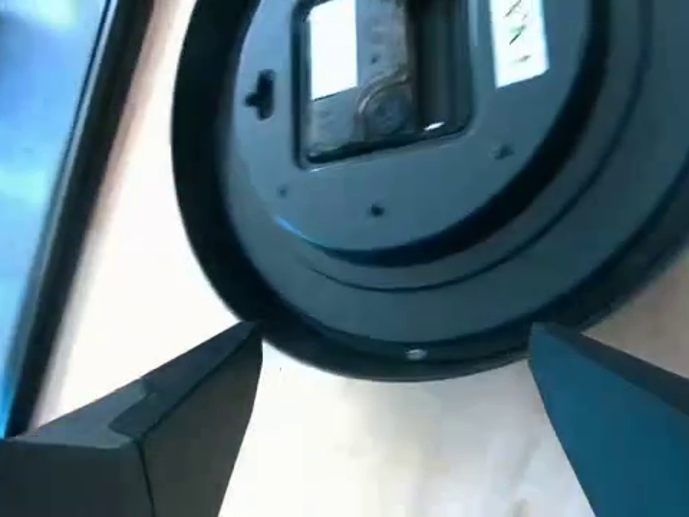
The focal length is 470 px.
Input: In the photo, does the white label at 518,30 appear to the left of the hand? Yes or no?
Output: no
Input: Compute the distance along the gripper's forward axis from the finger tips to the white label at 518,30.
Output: 4.1 cm in the pointing direction.
